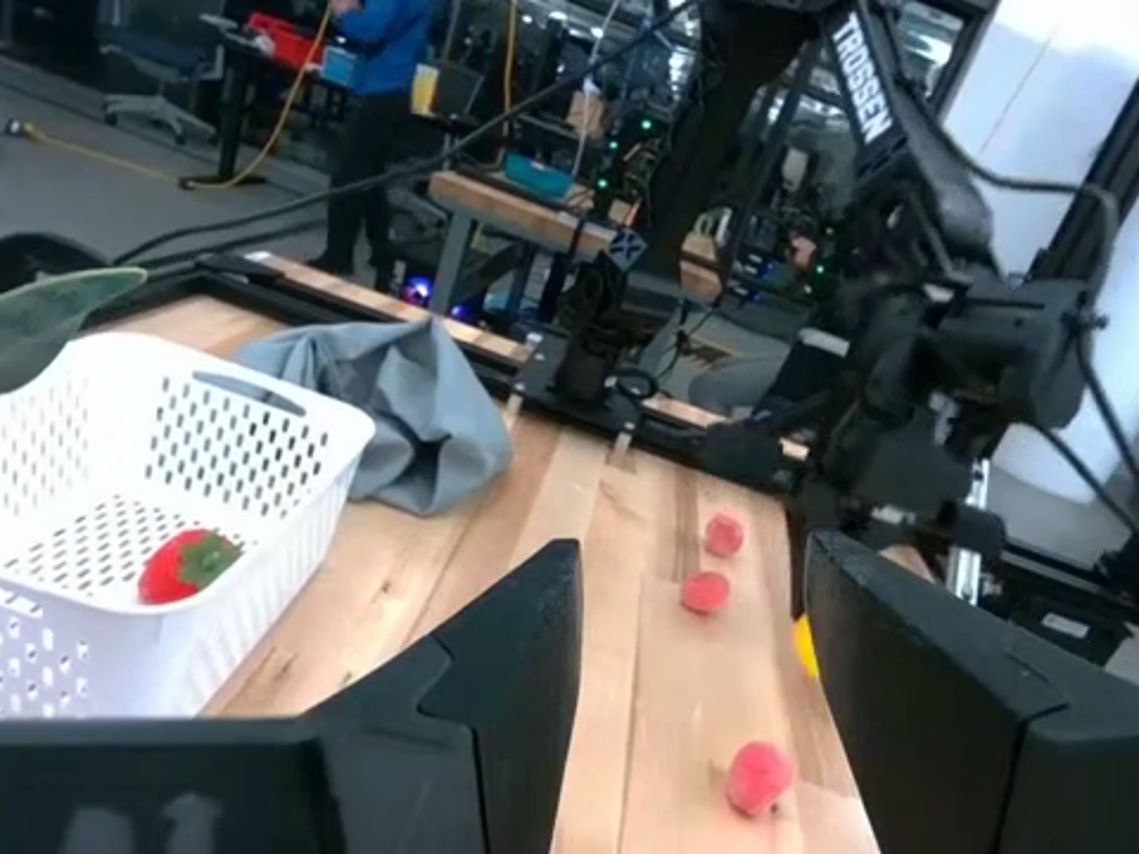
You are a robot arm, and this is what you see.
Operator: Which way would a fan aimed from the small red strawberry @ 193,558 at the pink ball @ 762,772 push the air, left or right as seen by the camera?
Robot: right
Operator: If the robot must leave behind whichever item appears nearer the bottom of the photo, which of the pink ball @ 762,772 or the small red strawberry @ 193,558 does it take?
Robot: the small red strawberry
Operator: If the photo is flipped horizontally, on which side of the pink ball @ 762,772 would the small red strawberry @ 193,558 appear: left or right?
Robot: right
